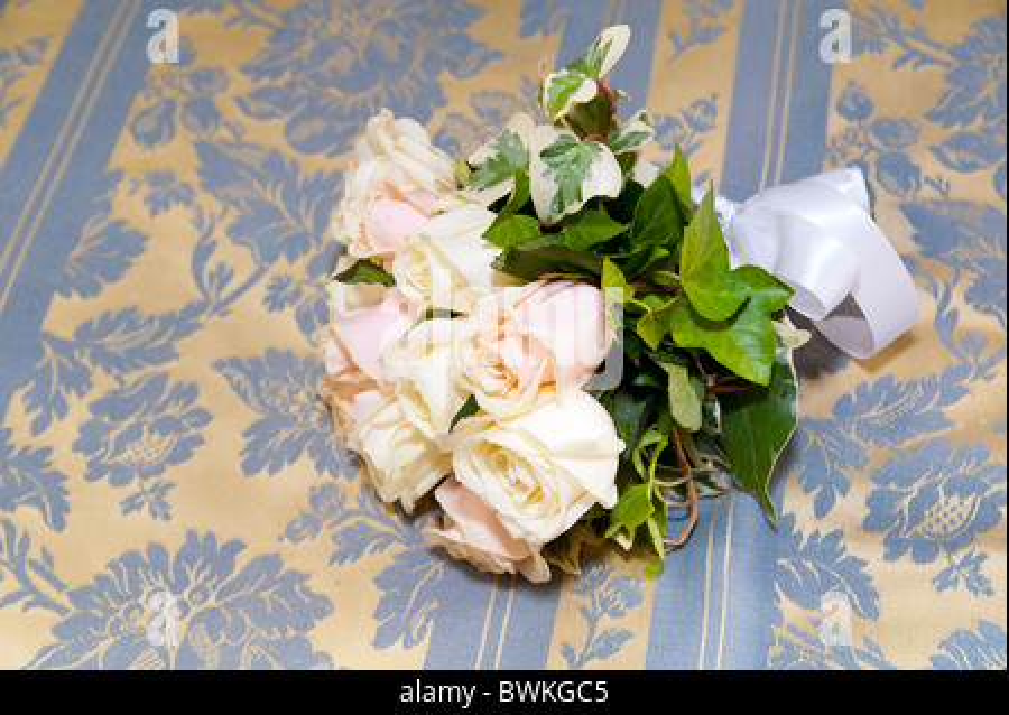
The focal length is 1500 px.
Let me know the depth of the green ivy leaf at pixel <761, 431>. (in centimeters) Looks like 61.7 cm.
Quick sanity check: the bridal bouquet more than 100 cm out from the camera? No
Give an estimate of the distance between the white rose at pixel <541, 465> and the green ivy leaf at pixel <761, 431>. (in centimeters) approx 10.6 cm
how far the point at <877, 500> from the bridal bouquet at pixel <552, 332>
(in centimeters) It comes to 18.2 cm.
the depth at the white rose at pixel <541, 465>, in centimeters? Estimated at 56.4 cm.
